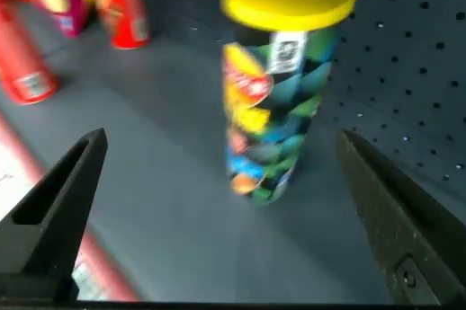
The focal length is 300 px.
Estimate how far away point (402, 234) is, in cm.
8.1
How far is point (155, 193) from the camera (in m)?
0.33
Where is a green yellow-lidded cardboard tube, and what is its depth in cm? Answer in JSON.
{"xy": [278, 56], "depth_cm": 16.8}
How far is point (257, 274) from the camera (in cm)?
27.3
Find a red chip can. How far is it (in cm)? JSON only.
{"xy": [120, 5], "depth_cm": 43.5}
